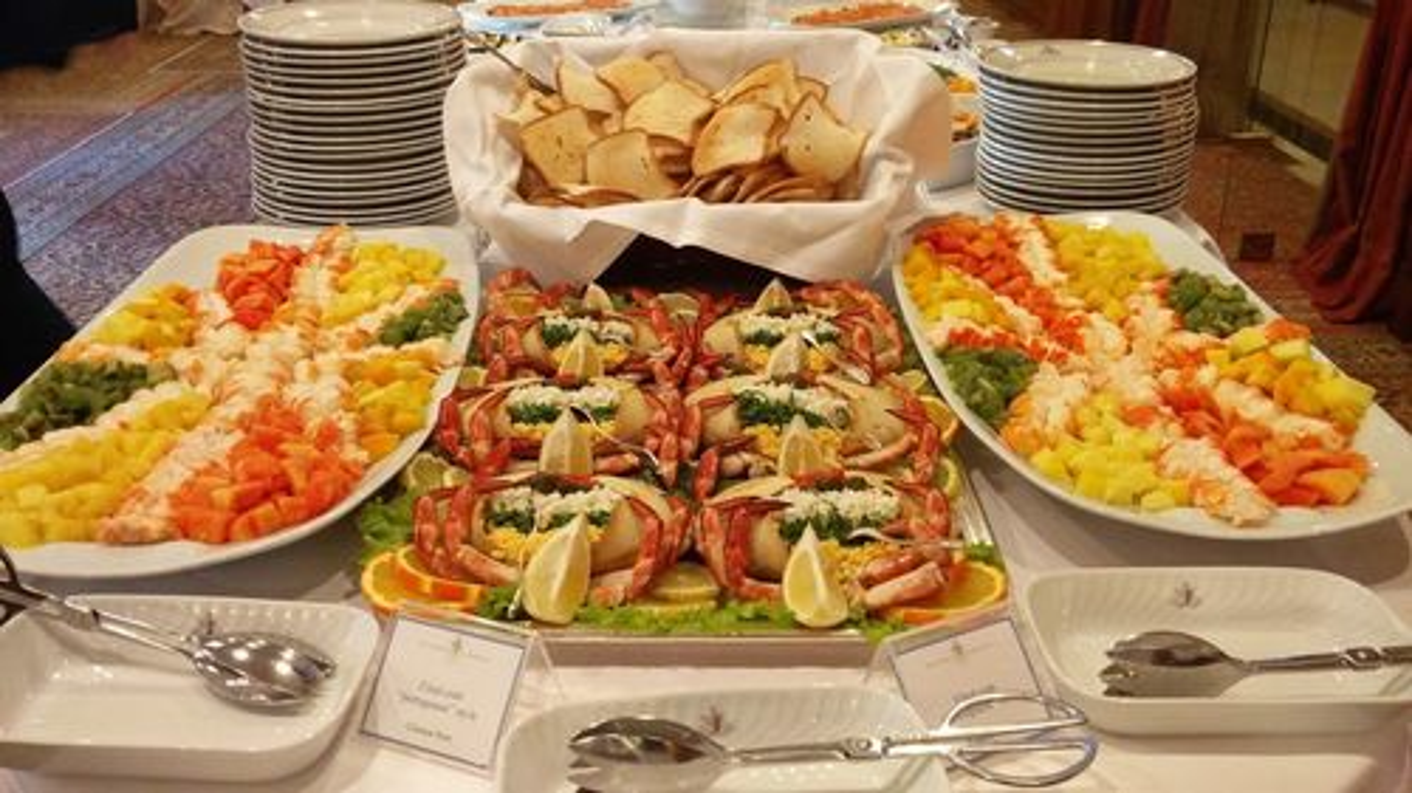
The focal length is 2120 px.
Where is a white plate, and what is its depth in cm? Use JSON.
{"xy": [738, 732], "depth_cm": 118.2}
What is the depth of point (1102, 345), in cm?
161.4
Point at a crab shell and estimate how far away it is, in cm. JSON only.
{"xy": [857, 396], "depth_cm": 148.8}
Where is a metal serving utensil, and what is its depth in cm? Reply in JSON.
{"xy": [710, 757], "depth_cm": 115.8}
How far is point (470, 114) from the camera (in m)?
1.808
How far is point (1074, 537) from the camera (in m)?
1.428
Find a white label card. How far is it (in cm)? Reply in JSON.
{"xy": [444, 689], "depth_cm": 120.3}
